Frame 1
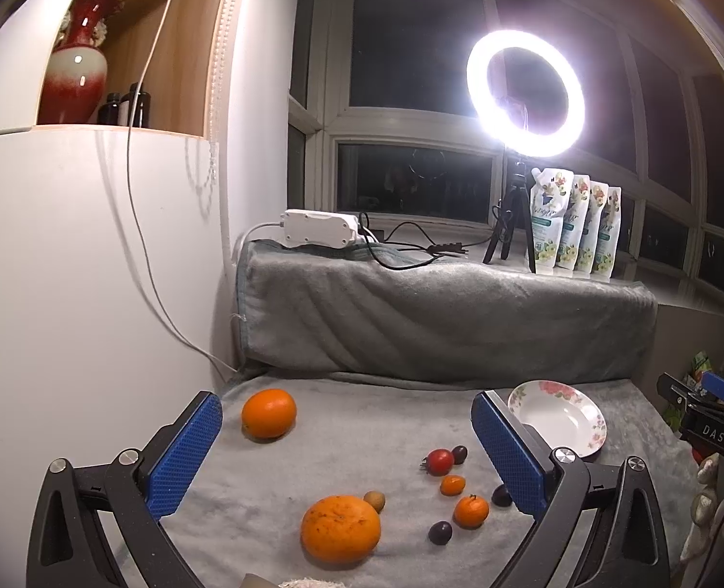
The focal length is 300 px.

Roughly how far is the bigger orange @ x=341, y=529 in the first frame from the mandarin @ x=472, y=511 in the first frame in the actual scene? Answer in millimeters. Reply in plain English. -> ~136 millimeters
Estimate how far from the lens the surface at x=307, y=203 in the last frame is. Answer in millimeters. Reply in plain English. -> I'd estimate 1095 millimeters.
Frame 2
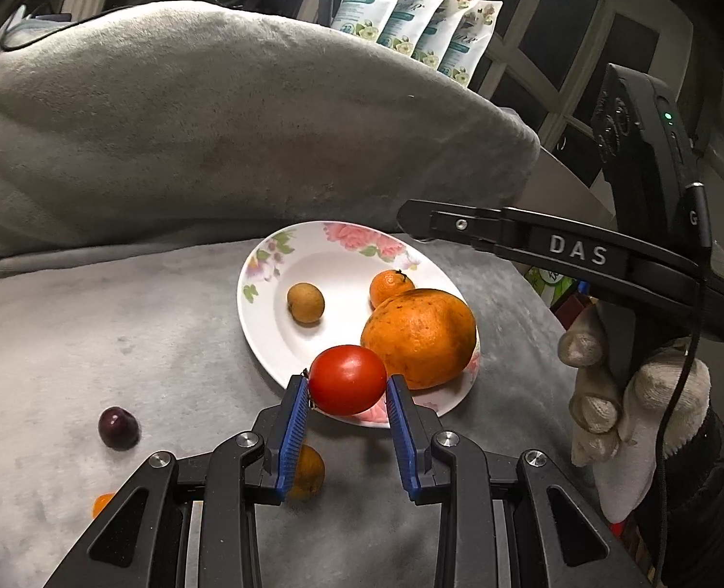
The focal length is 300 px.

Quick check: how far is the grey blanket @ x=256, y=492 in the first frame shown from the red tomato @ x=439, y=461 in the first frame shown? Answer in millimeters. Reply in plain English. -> Around 215 millimeters, point to point.
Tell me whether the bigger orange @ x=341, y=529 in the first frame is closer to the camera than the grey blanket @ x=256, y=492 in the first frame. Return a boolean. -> True
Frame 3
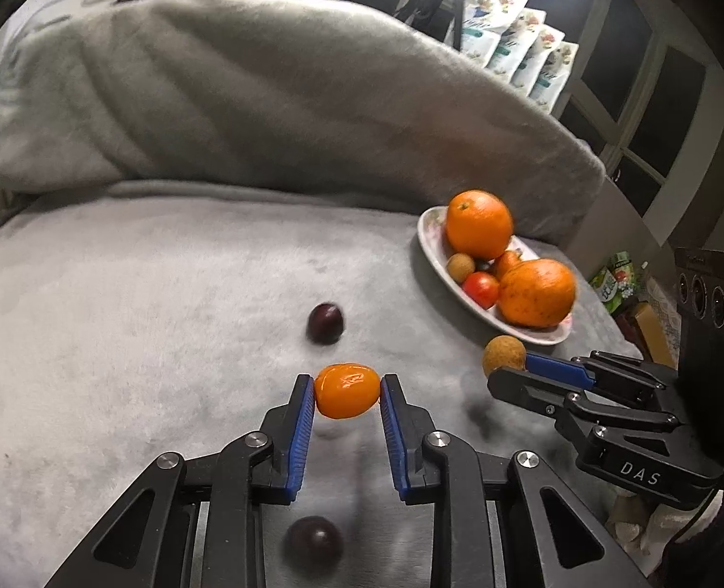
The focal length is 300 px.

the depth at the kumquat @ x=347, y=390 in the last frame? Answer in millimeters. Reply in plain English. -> Close to 110 millimeters.
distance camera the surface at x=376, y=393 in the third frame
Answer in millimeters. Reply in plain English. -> I'd say 117 millimeters.
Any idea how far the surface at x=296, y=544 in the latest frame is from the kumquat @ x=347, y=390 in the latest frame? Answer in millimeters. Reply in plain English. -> Somewhere around 67 millimeters.
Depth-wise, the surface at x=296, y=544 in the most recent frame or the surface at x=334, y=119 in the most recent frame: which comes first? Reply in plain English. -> It looks like the surface at x=296, y=544 in the most recent frame is nearer.
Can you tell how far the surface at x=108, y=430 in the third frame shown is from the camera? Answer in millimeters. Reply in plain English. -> It's roughly 90 millimeters from the lens.
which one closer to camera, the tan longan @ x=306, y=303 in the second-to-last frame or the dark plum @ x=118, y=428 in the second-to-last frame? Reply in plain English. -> The closer one is the dark plum.
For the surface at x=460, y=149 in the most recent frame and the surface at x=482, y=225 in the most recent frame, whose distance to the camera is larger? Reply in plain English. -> the surface at x=460, y=149 in the most recent frame
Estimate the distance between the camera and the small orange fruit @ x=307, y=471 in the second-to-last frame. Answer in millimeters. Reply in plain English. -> I'd say 120 millimeters.
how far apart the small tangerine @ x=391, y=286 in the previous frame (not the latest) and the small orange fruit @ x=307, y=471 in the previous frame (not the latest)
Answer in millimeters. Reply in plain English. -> Estimated: 143 millimeters.
